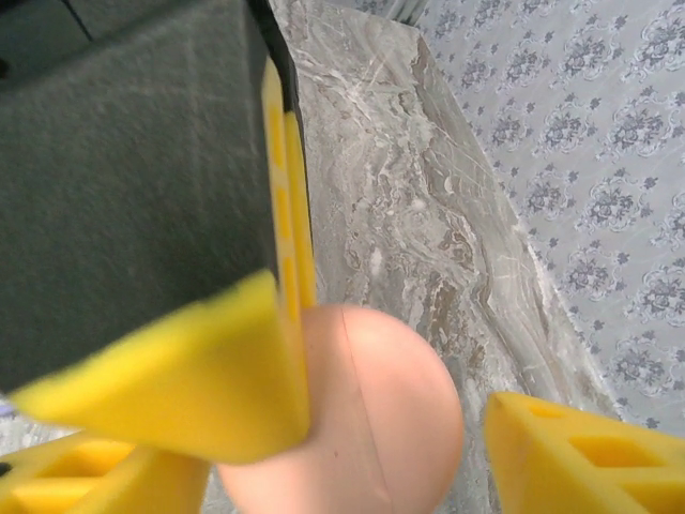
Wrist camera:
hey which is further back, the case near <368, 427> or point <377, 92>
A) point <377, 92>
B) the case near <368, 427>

A

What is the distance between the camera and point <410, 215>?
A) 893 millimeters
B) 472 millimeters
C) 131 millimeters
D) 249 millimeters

B

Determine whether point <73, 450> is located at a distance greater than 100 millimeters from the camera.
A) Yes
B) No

B

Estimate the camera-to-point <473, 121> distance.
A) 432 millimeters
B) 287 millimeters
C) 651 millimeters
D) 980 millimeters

C

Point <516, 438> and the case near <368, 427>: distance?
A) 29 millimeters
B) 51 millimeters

A

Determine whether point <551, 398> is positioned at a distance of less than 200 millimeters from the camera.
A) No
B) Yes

A

